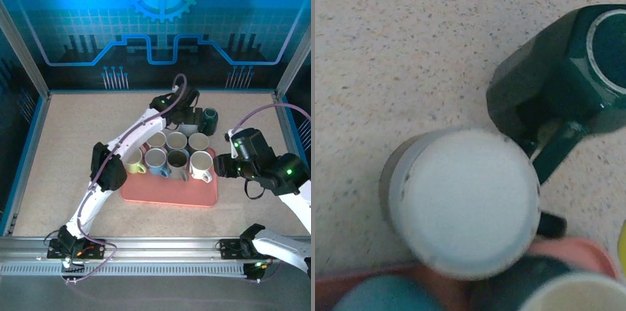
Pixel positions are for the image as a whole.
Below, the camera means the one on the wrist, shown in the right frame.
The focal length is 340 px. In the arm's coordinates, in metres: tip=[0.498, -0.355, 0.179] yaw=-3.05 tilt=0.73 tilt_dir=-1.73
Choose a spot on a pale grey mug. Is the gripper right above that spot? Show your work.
Pale grey mug: at (464, 199)
Spot straight below the gripper: (424, 218)
Offset right in the picture ~ 0.018 m
Offset up in the picture ~ 0.008 m
Picture right, in the arm's axes = (cos(yaw), sin(yaw)) = (cos(-3.05), sin(-3.05)) = (-0.996, -0.091)
Picture up, in the arm's axes = (-sin(yaw), cos(yaw)) = (0.091, -0.996)
Move = offset right * picture right + offset up * picture up = 0.018 * (-0.996, -0.091) + 0.008 * (0.091, -0.996) = (-0.017, -0.010) m
Goal = tip + move = (0.498, -0.355) + (-0.017, -0.010) = (0.481, -0.365) m
Length of the move = sqrt((-0.017)**2 + (-0.010)**2) = 0.01972 m
Lined up (within 0.02 m)? 0.01972 < 0.02, so yes
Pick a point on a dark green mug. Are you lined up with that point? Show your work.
Dark green mug: at (602, 70)
Spot straight below the gripper: (424, 218)
Offset right in the picture ~ 0.086 m
Offset up in the picture ~ 0.071 m
Picture right, in the arm's axes = (cos(yaw), sin(yaw)) = (cos(-3.05), sin(-3.05)) = (-0.996, -0.091)
Picture up, in the arm's axes = (-sin(yaw), cos(yaw)) = (0.091, -0.996)
Move = offset right * picture right + offset up * picture up = 0.086 * (-0.996, -0.091) + 0.071 * (0.091, -0.996) = (-0.079, -0.079) m
Goal = tip + move = (0.498, -0.355) + (-0.079, -0.079) = (0.419, -0.434) m
Length of the move = sqrt((-0.079)**2 + (-0.079)**2) = 0.112 m
Lined up (within 0.02 m)? 0.112 >= 0.02, so no
